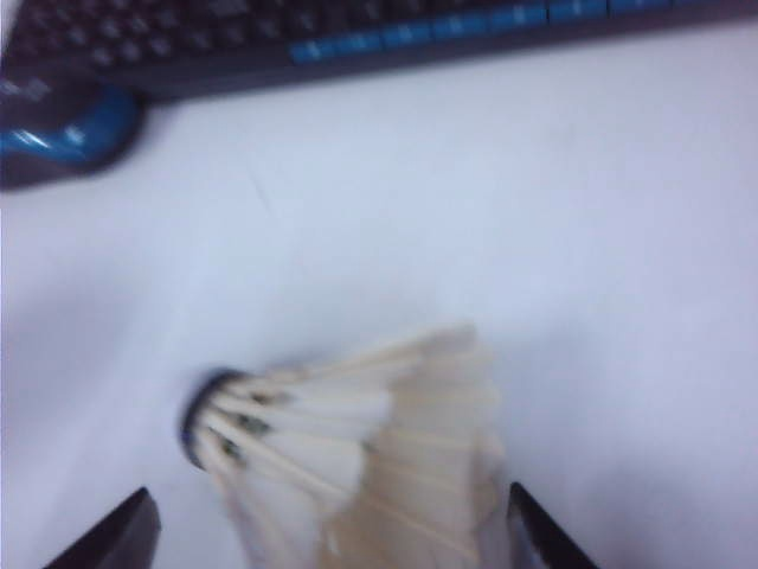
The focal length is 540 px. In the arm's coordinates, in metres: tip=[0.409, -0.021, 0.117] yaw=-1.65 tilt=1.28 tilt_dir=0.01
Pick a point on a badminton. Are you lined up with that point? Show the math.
Badminton: pixel (357, 455)
Going straight down, the gripper lands at: (397, 554)
Offset right in the picture ≈ -0.010 m
Offset up in the picture ≈ 0.022 m
Picture right, in the arm's axes = (cos(yaw), sin(yaw)) = (cos(-1.65), sin(-1.65)) = (-0.079, -0.997)
Picture up, in the arm's axes = (-sin(yaw), cos(yaw)) = (0.997, -0.079)
Move = offset right · picture right + offset up · picture up = -0.010 · (-0.079, -0.997) + 0.022 · (0.997, -0.079) = (0.023, 0.008) m
New position = tip + move = (0.409, -0.021) + (0.023, 0.008) = (0.432, -0.013) m
Length of the move = √(0.023² + 0.008²) = 0.024 m
Lined up (within 0.02 m)? 0.024 ≥ 0.02, so no
